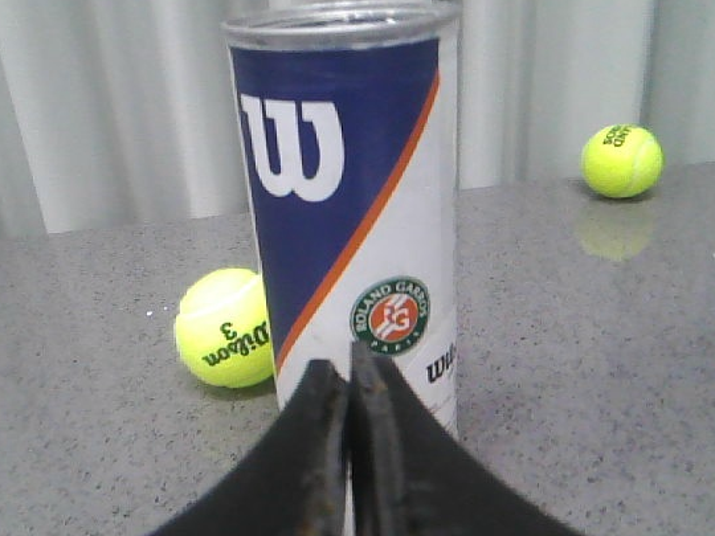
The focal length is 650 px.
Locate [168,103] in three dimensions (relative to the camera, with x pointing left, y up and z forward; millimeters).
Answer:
(172, 150, 588)

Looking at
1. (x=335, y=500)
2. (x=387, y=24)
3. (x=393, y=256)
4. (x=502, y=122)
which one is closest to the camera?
(x=335, y=500)

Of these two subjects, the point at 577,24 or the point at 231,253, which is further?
the point at 577,24

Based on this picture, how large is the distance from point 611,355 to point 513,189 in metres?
0.285

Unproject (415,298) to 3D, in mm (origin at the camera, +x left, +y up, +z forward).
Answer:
(-19, -10, 213)

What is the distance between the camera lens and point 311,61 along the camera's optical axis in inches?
6.82

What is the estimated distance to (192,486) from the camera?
0.311 metres

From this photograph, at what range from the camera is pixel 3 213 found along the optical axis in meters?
0.644

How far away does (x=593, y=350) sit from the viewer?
0.390m

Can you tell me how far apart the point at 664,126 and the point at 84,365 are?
61.0 centimetres

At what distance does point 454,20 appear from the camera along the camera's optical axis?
0.616ft

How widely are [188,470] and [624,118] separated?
0.536 m

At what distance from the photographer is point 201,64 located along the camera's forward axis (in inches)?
22.57

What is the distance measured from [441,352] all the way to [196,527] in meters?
0.173

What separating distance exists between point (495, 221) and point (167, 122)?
313 millimetres

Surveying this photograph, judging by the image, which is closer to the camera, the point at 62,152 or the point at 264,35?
the point at 264,35

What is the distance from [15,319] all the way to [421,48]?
404 millimetres

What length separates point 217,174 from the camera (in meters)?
0.618

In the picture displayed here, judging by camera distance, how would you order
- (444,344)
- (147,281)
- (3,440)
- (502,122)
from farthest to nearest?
(502,122)
(147,281)
(3,440)
(444,344)

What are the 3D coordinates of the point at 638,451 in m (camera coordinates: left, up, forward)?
(-0.133, -0.087, 0.314)

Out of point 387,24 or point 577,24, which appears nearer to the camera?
point 387,24

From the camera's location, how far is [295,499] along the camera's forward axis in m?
0.073

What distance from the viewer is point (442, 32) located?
182 millimetres
